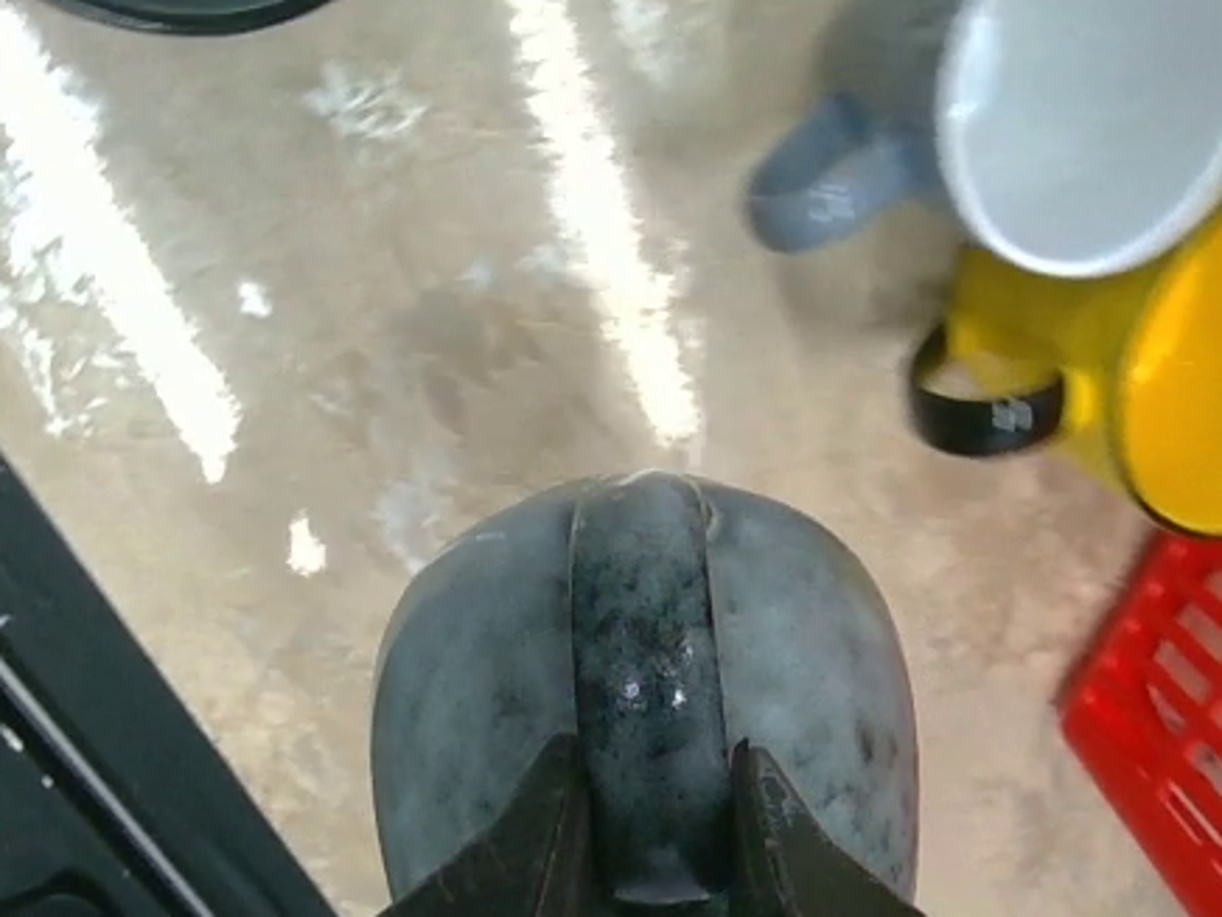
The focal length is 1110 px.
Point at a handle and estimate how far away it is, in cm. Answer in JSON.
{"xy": [839, 166], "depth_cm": 22.3}
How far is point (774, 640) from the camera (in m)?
0.161
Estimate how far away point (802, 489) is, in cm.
33.3
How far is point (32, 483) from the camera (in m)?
0.271
